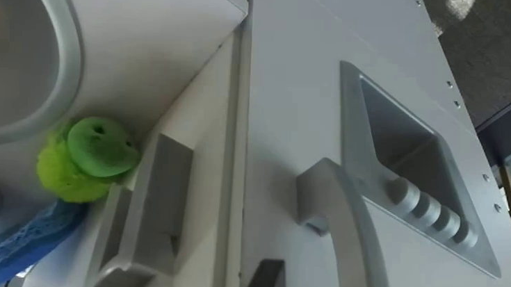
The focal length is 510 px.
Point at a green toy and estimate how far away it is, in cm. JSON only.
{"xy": [90, 158], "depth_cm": 29.1}
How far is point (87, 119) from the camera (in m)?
0.295
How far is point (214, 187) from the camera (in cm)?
20.0
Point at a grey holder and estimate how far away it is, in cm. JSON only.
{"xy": [142, 224], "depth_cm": 19.9}
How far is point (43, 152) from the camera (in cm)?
30.5
